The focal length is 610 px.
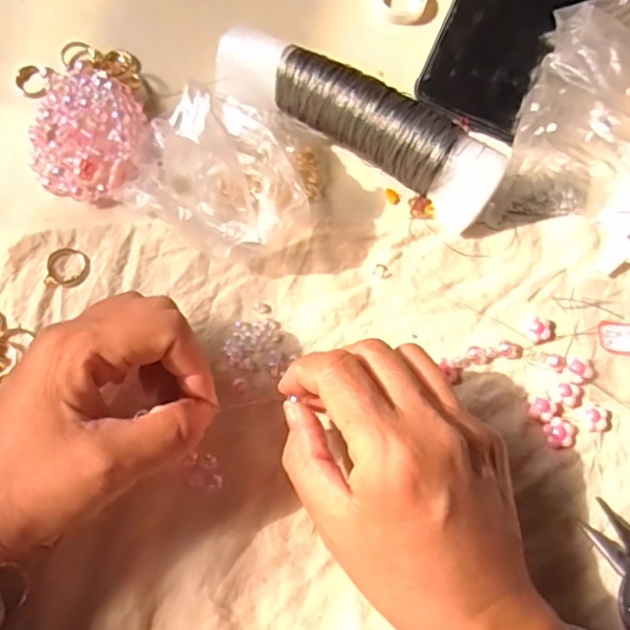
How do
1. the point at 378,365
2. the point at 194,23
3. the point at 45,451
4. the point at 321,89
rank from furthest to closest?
the point at 194,23 > the point at 321,89 > the point at 378,365 > the point at 45,451

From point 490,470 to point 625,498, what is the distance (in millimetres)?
108

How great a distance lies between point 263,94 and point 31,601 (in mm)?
297

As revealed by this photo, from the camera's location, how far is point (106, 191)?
35.1 centimetres

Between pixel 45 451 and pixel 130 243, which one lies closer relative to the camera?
pixel 45 451

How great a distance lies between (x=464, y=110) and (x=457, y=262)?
3.94 inches

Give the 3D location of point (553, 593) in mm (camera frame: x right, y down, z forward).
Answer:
(115, 134, 291)

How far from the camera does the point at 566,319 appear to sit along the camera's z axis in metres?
0.341

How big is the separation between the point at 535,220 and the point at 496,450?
0.531ft

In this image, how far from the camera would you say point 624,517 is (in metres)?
0.306

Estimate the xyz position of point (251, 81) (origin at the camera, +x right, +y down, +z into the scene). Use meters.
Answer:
(-0.038, -0.140, 0.363)

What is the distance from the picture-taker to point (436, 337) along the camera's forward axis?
334mm

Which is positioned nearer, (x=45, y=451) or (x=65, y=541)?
(x=45, y=451)

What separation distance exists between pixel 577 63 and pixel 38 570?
1.119ft

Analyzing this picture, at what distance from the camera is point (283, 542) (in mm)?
299

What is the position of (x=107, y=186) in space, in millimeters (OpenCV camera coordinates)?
(-120, -74, 350)

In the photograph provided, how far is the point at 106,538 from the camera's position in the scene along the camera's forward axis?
292 mm

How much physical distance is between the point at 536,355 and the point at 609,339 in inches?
1.69

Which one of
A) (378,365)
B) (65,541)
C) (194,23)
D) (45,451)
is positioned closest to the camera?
(45,451)

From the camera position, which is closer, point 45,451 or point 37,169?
point 45,451

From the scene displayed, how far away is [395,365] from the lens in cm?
25.8

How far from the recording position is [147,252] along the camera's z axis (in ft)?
1.129

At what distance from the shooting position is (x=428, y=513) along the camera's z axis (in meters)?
0.229
